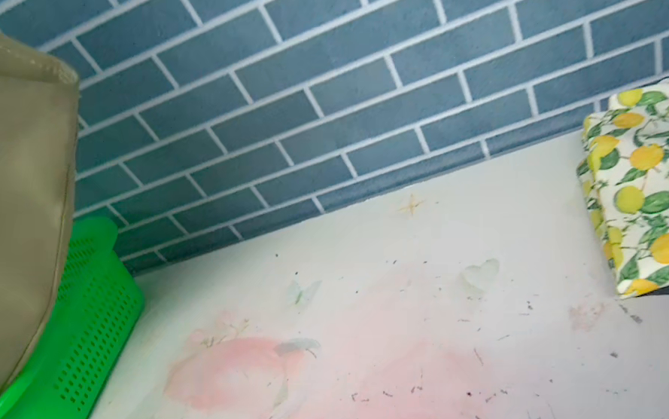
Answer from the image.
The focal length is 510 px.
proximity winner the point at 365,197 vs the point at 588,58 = the point at 588,58
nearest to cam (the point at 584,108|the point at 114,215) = the point at 584,108
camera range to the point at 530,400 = 33.8 centimetres
